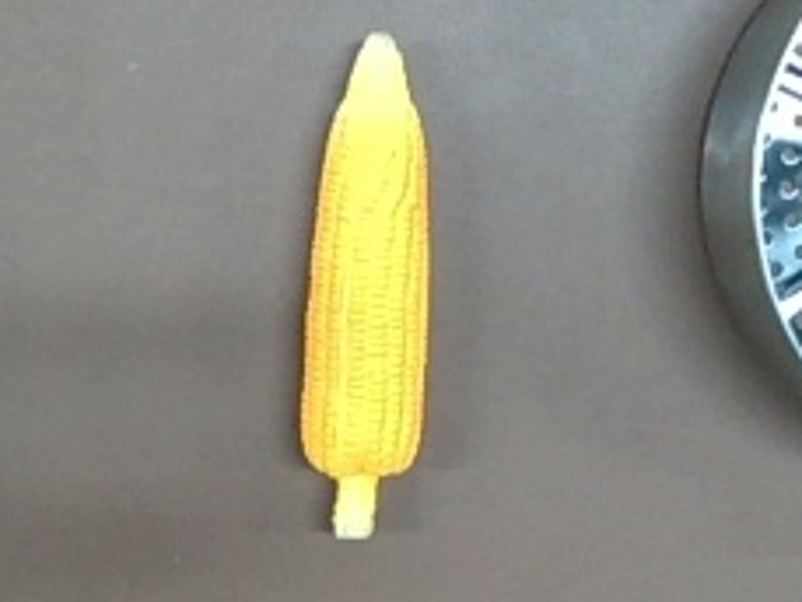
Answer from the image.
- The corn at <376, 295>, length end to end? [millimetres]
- Approx. 210 mm.
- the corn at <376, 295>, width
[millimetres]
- Approx. 52 mm.
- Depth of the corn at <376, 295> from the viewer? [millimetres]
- Approx. 547 mm.
